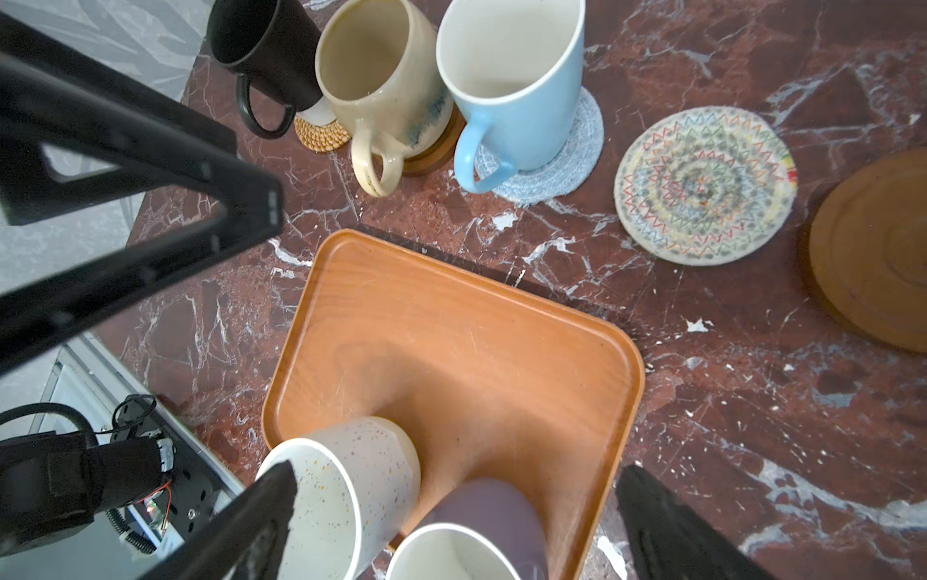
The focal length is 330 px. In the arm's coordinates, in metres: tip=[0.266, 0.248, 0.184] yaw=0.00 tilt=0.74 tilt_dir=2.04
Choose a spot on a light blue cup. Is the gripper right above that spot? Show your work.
Light blue cup: pixel (510, 45)
Spot straight below the gripper: (534, 400)
Gap right in the image ≈ 0.004 m
Gap up in the image ≈ 0.238 m
Image right, in the arm's axes = (cos(yaw), sin(yaw)) = (cos(0.00), sin(0.00)) = (1.000, 0.000)
Image up, in the arm's axes = (-sin(yaw), cos(yaw)) = (0.000, 1.000)
Move = gap right * image right + gap up * image up = 0.004 * (1.000, 0.000) + 0.238 * (0.000, 1.000) = (0.004, 0.238) m
Target = tip + move = (0.266, 0.248) + (0.004, 0.238) = (0.270, 0.486) m
Length of the move = sqrt(0.004^2 + 0.238^2) = 0.238 m
Lined up (within 0.02 m)? 0.238 >= 0.02, so no
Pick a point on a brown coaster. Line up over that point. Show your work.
Brown coaster: pixel (432, 158)
Spot straight below the gripper: (534, 400)
Gap right in the image ≈ -0.081 m
Gap up in the image ≈ 0.202 m
Image right, in the arm's axes = (cos(yaw), sin(yaw)) = (cos(0.00), sin(0.00)) = (1.000, 0.000)
Image up, in the arm's axes = (-sin(yaw), cos(yaw)) = (0.000, 1.000)
Move = gap right * image right + gap up * image up = -0.081 * (1.000, 0.000) + 0.202 * (0.000, 1.000) = (-0.081, 0.202) m
Target = tip + move = (0.266, 0.248) + (-0.081, 0.202) = (0.185, 0.450) m
Length of the move = sqrt((-0.081)^2 + 0.202^2) = 0.218 m
Already lined up (within 0.02 m)? 0.218 >= 0.02, so no
